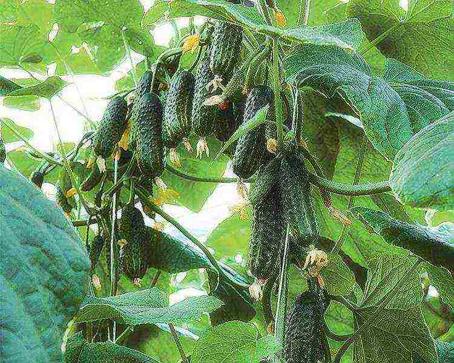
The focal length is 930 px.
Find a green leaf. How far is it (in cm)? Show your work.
Pixel: (144, 308)
Edge pixels: (79, 309), (221, 304)
Apparent size = sqrt((221 - 79)^2 + (309 - 304)^2) = 142 px
Real size: about 14.6 cm
Distance = focal length * real size / apparent size = 930 * 14.6 / 142 = 95.6 cm
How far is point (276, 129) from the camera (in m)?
1.074
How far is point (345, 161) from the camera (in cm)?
140.7
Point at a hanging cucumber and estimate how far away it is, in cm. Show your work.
Pixel: (298, 202)
Edge pixels: (289, 154), (306, 250)
Apparent size = sqrt((306 - 289)^2 + (250 - 154)^2) = 97 px
Real size: about 10.6 cm
Distance = focal length * real size / apparent size = 930 * 10.6 / 97 = 101.6 cm
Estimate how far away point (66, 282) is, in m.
0.820
